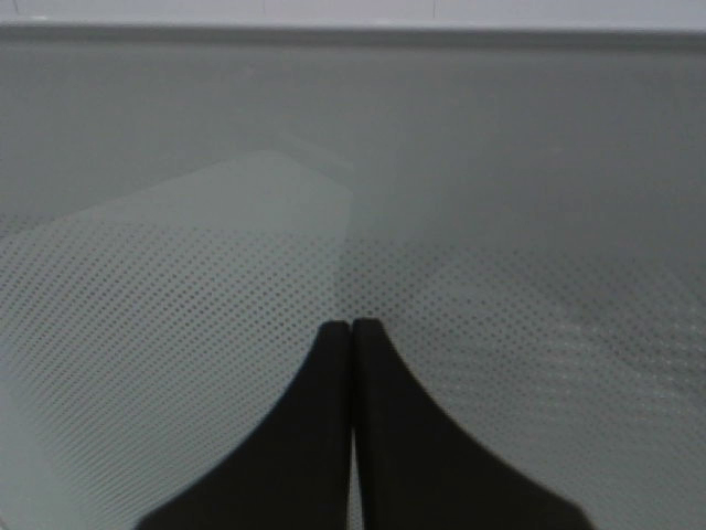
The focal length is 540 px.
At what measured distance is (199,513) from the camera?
5.8 cm

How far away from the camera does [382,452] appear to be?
0.07m

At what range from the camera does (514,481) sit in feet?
0.21

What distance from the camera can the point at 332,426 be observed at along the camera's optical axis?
7.8cm

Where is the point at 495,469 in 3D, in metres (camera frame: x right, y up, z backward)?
(0.018, -0.028, -0.066)

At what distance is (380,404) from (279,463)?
2.0cm

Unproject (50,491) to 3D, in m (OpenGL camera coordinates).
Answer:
(-0.135, -0.113, -0.247)

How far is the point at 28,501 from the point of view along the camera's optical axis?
25.0cm

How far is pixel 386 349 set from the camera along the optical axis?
0.10 metres

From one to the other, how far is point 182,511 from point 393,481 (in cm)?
2.3

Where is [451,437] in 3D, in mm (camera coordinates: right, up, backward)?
(14, -27, -75)

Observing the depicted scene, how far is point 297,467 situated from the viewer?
0.223 feet

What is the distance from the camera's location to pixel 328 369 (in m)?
0.10

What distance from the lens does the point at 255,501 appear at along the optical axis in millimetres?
60
